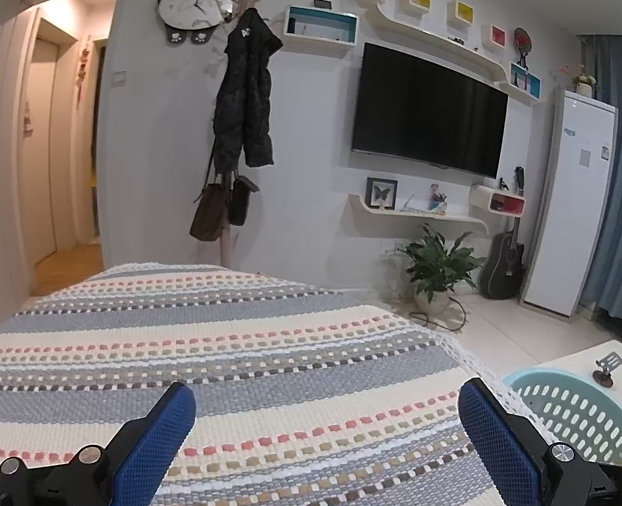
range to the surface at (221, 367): 0.9 feet
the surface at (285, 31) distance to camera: 4.5 feet
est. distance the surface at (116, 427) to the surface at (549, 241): 8.5 feet
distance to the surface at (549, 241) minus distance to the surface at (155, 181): 1.4 feet
